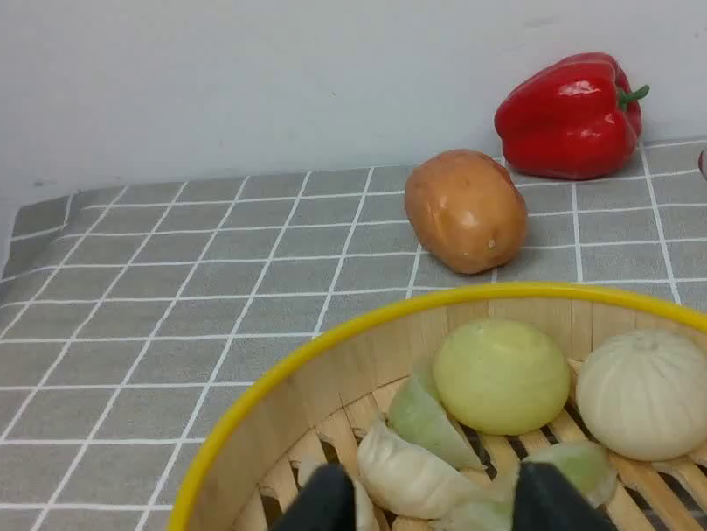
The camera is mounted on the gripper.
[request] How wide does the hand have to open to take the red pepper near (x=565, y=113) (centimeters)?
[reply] 8.6
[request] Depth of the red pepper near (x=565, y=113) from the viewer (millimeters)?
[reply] 477
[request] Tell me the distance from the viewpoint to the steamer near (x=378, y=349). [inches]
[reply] 13.6
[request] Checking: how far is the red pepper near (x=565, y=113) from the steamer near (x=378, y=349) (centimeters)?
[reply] 21.8
